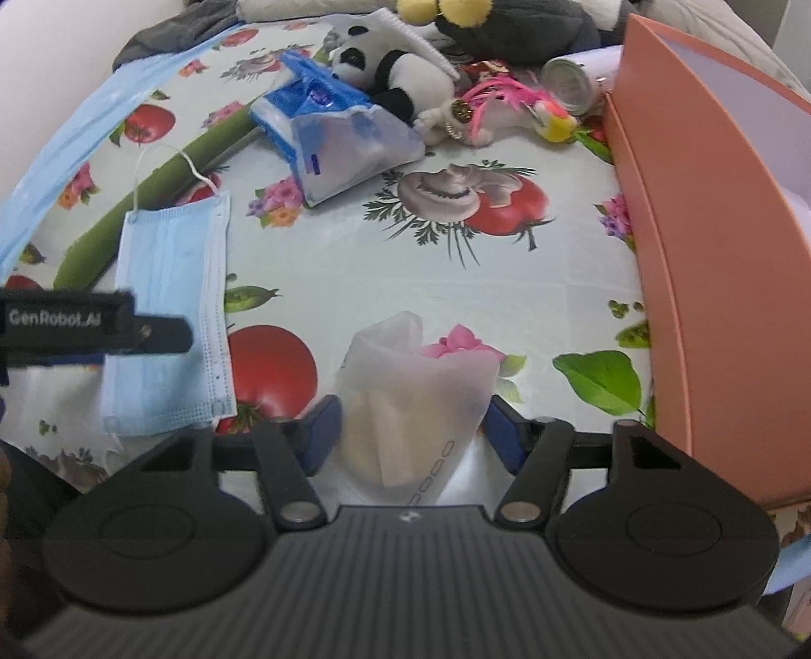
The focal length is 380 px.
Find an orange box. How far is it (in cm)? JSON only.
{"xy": [710, 254], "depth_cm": 13.0}
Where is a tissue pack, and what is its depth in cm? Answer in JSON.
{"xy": [330, 137], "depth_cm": 21.6}
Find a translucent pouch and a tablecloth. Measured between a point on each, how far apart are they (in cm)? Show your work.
Translucent pouch: pixel (411, 391), depth ≈ 15.0 cm
Tablecloth: pixel (532, 284), depth ≈ 20.7 cm
Gap across the image ≈ 8.5 cm
Depth gap = 20.7 - 15.0 = 5.7 cm
Distance = √(gap across the image² + depth gap²) = √(8.5² + 5.7²) = 10.2 cm
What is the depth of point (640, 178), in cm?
20.8
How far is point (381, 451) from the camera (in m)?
0.144
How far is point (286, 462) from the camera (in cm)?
7.8
